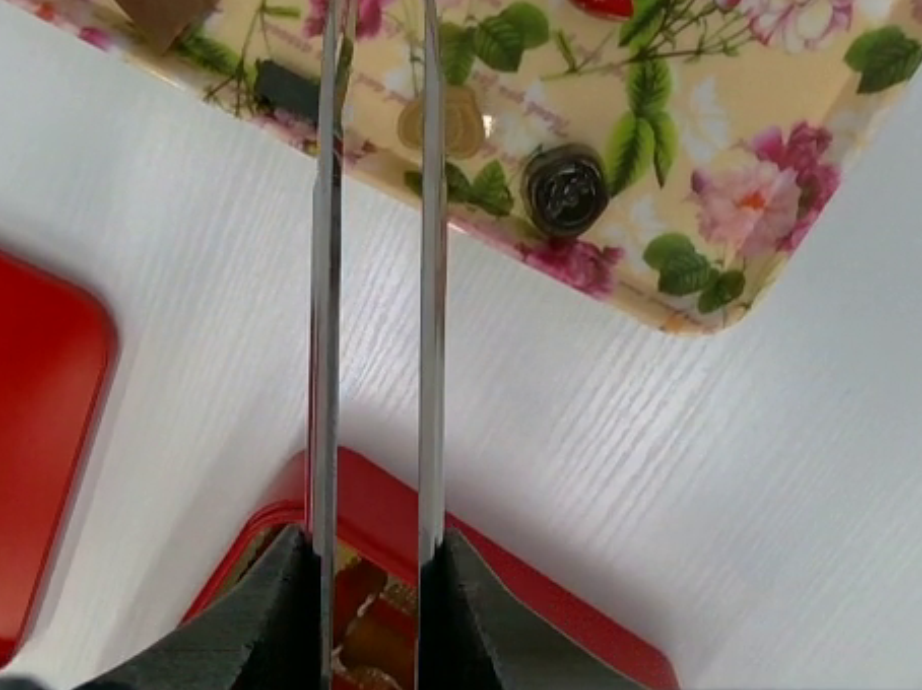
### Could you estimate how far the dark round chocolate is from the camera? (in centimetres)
Around 24.3 centimeters.

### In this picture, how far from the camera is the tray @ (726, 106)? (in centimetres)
Around 24.1 centimeters.

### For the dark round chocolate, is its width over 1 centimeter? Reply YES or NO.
YES.

